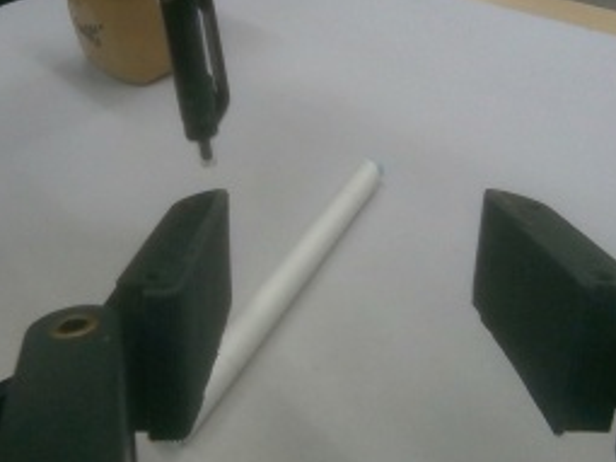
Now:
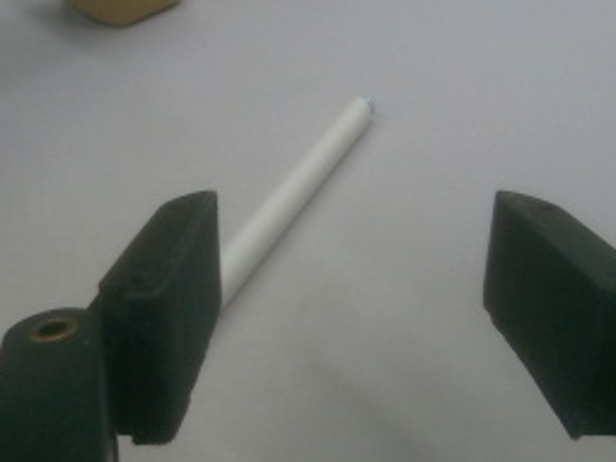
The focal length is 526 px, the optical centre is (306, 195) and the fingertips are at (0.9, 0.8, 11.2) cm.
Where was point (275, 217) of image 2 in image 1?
[288, 281]
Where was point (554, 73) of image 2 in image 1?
[552, 134]
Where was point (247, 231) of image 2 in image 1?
[260, 298]
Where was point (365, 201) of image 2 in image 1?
[374, 262]
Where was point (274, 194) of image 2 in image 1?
[287, 259]
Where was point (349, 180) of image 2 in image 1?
[358, 241]
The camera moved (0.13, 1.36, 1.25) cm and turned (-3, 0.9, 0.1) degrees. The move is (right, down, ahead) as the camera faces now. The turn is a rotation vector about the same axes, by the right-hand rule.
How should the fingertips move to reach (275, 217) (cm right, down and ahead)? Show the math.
In image 1: (288, 281)
Lens distortion: small
Corrected for the turn = (288, 281) rotated by (3, -0.9, -0.1) degrees = (280, 253)
Disparity in y = 253 − 217 = 36 px
Pixels from centre = 253 − 195 = 58 px
Depth = (focal length × move down − pixels from centre × move ahead) ÷ disparity = (526 × 1.36 − 58 × 1.25) ÷ 36 = (715.36 − 72.5) ÷ 36 = 642.86 ÷ 36 = 17.9 cm
Right of the camera = (x − centre x) × depth ÷ focal length = (275 − 306) × 17.9 ÷ 526 = -1.1 cm
Down from the camera = (y − centre y) × depth ÷ focal length = (217 − 195) × 17.9 ÷ 526 = 0.7 cm
From the fingertips = (right, down, depth) − fingertips = (-1.1, 0.7, 17.9) − (0.9, 0.8, 11.2) = (-2.0, -0.1, 6.7) cm
If I closed now, would that point be between the fingertips? no
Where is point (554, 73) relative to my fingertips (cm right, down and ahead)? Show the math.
In image 1: (552, 134)
Lens distortion: small
Corrected for the turn = (552, 134) rotated by (3, -0.9, -0.1) degrees = (544, 106)
Disparity in y = 106 − 73 = 33 px
Pixels from centre = 106 − 195 = -89 px
Depth = (focal length × move down − pixels from centre × move ahead) ÷ disparity = (526 × 1.36 − (-89) × 1.25) ÷ 33 = (715.36 − (-111.25)) ÷ 33 = 826.61 ÷ 33 = 25.0 cm
Right of the camera = (x − centre x) × depth ÷ focal length = (554 − 306) × 25.0 ÷ 526 = 11.8 cm
Down from the camera = (y − centre y) × depth ÷ focal length = (73 − 195) × 25.0 ÷ 526 = -5.8 cm
From the fingertips = (right, down, depth) − fingertips = (11.8, -5.8, 25.0) − (0.9, 0.8, 11.2) = (10.9, -6.6, 13.8) cm
If I closed now, would that point be between the fingertips? no
